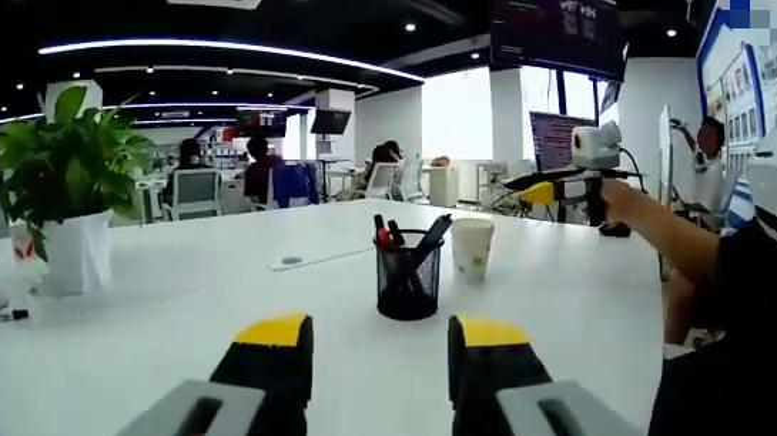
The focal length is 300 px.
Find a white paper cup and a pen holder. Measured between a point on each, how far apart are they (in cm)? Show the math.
White paper cup: pixel (472, 232), depth ≈ 43.6 cm
Pen holder: pixel (408, 292), depth ≈ 34.2 cm
Gap in the image plane ≈ 12.2 cm
Depth gap = 43.6 − 34.2 = 9.4 cm
Total distance = √(gap in the image plane² + depth gap²) = √(12.2² + 9.4²) = 15.4 cm
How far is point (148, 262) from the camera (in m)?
0.477
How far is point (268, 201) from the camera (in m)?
2.461
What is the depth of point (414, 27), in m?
3.870
